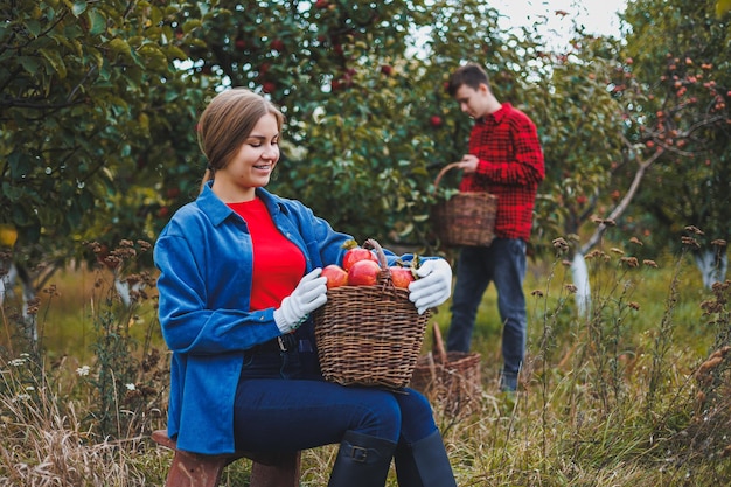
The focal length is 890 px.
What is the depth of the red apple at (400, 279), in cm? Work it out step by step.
Endpoints: (390, 277), (414, 277)
True span ≈ 6.2 cm
Apparent span = 414 - 390 = 24 px
Distance = focal length * true span / apparent span = 890 * 6.2 / 24 = 229.9 cm
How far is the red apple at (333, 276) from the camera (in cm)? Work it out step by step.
Endpoints: (321, 275), (348, 275)
True span ≈ 7.0 cm
Apparent span = 348 - 321 = 27 px
Distance = focal length * true span / apparent span = 890 * 7.0 / 27 = 230.7 cm
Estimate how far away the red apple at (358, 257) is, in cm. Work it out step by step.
Endpoints: (341, 267), (374, 256)
True span ≈ 9.3 cm
Apparent span = sqrt((374 - 341)^2 + (267 - 256)^2) = 35 px
Distance = focal length * true span / apparent span = 890 * 9.3 / 35 = 236.5 cm
